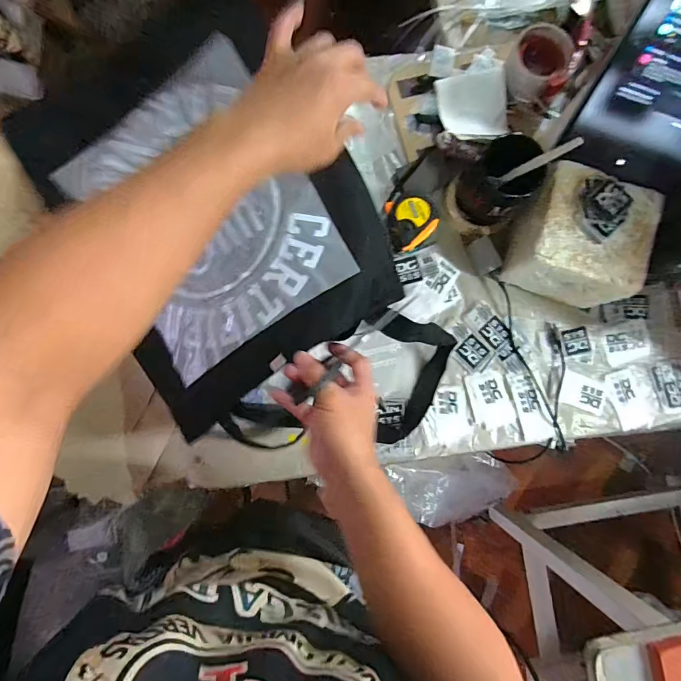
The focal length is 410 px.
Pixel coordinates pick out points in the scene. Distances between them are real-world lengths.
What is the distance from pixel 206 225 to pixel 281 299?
0.184 metres

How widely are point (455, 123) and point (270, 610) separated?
2.098 ft

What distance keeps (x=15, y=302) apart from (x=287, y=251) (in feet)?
0.956

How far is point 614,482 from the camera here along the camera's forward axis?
4.317ft

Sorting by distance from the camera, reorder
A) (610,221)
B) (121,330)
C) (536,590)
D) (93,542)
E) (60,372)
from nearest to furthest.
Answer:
(60,372) < (121,330) < (610,221) < (536,590) < (93,542)

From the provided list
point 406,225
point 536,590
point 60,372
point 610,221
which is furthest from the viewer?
point 536,590

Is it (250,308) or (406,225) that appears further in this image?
(406,225)

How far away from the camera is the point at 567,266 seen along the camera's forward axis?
0.479m

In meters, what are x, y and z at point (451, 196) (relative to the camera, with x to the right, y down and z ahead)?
(0.159, -0.209, 0.578)

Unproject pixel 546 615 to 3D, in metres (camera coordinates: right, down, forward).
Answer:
(0.541, 0.719, 1.092)

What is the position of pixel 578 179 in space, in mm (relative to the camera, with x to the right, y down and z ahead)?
(286, -195, 480)

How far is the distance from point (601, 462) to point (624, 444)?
0.093 m

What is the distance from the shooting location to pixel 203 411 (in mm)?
520

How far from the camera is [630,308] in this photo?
0.597 metres

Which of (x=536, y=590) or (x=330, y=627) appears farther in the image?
(x=536, y=590)

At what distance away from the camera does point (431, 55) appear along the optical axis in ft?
1.976

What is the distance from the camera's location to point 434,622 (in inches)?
13.77

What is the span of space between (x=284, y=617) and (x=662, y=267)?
0.639m

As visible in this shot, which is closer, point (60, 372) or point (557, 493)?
point (60, 372)

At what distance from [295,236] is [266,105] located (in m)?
0.188

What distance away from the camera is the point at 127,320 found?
0.259 metres

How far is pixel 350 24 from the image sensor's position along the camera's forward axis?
1197 mm

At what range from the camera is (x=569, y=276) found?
1.652 ft
